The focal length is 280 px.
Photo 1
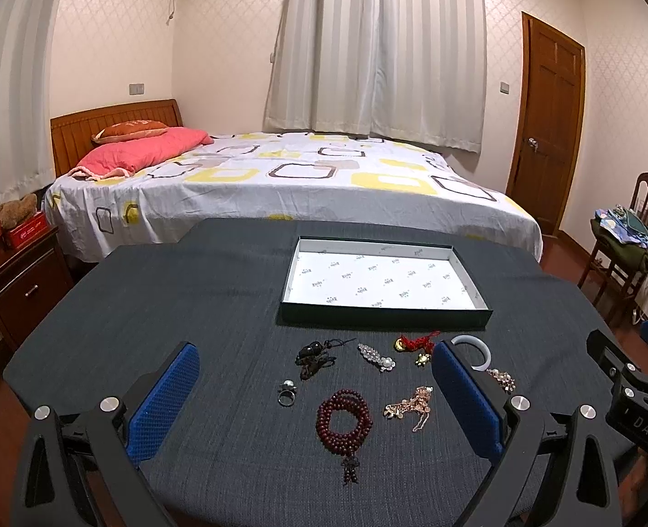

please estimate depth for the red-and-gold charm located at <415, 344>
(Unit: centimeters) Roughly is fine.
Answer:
36 centimeters.
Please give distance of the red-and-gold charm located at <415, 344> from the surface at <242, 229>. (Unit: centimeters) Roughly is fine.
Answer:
51 centimeters.
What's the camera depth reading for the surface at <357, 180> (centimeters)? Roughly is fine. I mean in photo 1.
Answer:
82 centimeters.
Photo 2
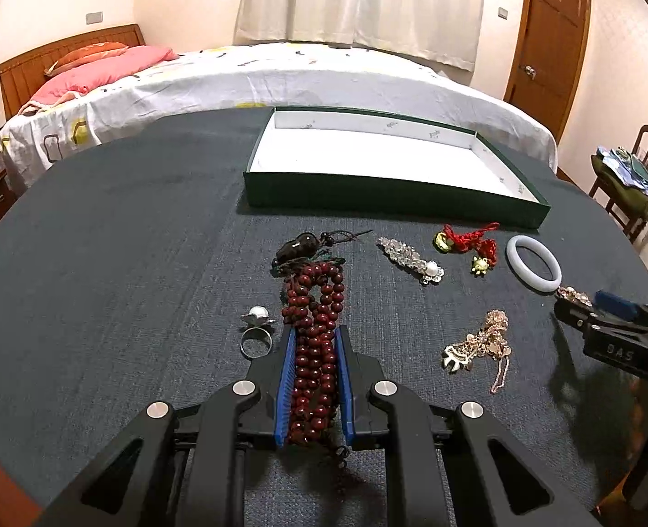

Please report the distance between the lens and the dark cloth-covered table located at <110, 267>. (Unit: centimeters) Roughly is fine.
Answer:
18 centimeters.
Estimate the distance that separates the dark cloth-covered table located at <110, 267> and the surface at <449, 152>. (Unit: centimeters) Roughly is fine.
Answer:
45 centimeters.
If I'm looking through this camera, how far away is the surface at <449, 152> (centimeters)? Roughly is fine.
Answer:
37 centimeters.
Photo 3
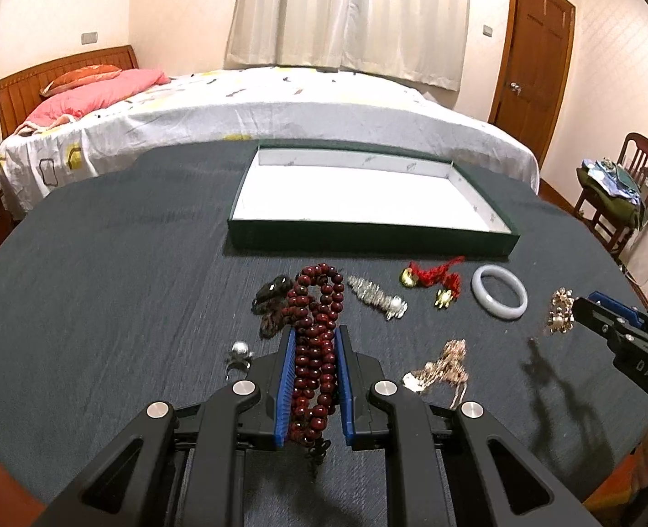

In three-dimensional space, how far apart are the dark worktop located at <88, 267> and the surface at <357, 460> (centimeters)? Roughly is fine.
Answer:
31 centimeters.
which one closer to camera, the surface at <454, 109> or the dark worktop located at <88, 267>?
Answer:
The dark worktop located at <88, 267>.
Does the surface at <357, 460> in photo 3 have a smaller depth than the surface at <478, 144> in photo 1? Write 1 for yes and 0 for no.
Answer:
1
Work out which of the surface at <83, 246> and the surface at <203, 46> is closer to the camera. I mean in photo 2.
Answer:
The surface at <83, 246>.
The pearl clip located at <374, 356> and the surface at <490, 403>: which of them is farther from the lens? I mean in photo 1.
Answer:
The pearl clip located at <374, 356>.
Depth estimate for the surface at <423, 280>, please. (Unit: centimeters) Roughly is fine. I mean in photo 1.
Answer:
50 centimeters.
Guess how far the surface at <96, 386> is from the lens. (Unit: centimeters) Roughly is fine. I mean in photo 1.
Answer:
25 centimeters.
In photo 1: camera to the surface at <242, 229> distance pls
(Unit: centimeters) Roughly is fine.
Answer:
69 centimeters.
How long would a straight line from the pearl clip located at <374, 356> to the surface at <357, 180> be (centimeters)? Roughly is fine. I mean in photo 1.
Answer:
61 centimeters.
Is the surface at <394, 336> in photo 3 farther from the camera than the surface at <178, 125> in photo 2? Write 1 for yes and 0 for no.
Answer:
0
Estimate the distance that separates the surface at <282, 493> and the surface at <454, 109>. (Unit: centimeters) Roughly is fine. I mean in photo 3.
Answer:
235 centimeters.
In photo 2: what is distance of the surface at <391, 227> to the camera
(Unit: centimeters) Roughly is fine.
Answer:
23 centimeters.
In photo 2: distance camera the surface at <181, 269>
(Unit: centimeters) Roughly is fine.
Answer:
18 centimeters.
